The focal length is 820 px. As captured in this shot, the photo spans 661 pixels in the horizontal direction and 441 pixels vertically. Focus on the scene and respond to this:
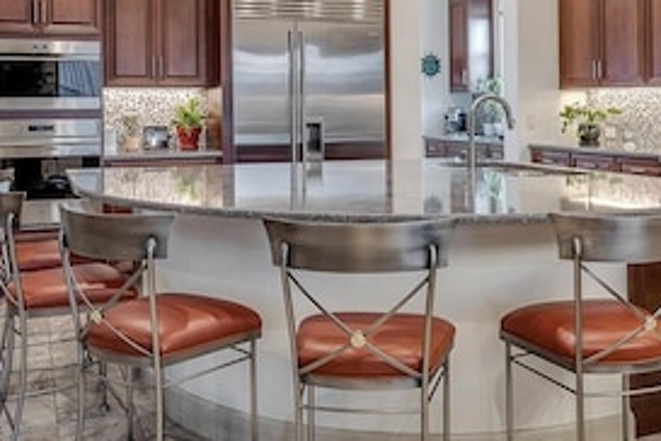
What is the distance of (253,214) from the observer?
2418 millimetres

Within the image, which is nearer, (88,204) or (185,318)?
(185,318)

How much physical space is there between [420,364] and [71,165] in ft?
13.1

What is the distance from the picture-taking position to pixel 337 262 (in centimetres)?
208

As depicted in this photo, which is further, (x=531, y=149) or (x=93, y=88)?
(x=531, y=149)

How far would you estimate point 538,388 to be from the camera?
2.81 metres

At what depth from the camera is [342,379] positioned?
86.1 inches

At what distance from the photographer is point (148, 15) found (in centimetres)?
597

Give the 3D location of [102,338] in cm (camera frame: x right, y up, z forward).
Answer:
(-68, -34, 251)

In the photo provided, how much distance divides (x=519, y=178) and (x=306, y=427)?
145cm

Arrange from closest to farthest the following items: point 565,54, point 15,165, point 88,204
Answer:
point 88,204
point 15,165
point 565,54

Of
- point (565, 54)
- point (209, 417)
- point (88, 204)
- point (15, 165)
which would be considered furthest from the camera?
point (565, 54)

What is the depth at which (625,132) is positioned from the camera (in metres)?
6.68

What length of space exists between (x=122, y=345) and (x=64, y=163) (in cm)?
342

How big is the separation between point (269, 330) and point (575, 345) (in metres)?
1.07

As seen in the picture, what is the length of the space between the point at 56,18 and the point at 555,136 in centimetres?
423

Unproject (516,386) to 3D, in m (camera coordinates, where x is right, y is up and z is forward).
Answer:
(0.63, -0.55, 2.77)

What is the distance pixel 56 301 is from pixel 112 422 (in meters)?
0.59

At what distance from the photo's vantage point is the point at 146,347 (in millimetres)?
2416

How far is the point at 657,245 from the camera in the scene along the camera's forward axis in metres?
2.14

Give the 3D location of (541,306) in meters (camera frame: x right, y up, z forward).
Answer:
(0.66, -0.26, 2.56)

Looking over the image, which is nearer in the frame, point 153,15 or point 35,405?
point 35,405

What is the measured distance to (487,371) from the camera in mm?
2769
